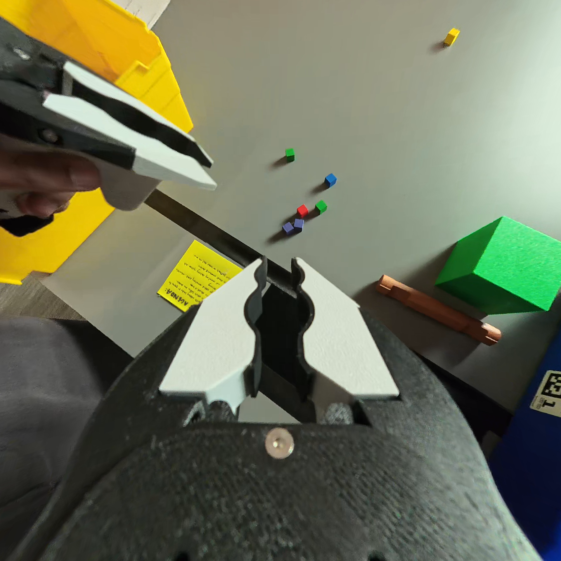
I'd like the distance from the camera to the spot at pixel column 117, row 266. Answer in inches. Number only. 11.5
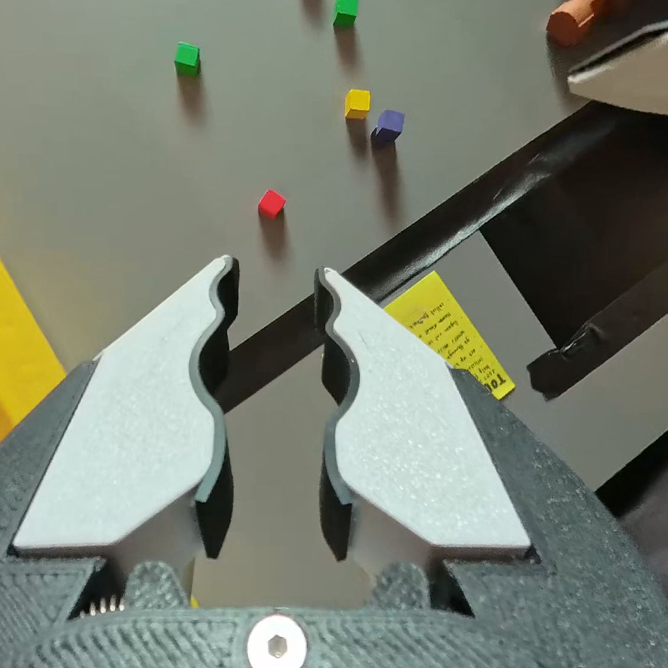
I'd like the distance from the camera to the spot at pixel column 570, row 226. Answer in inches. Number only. 11.2
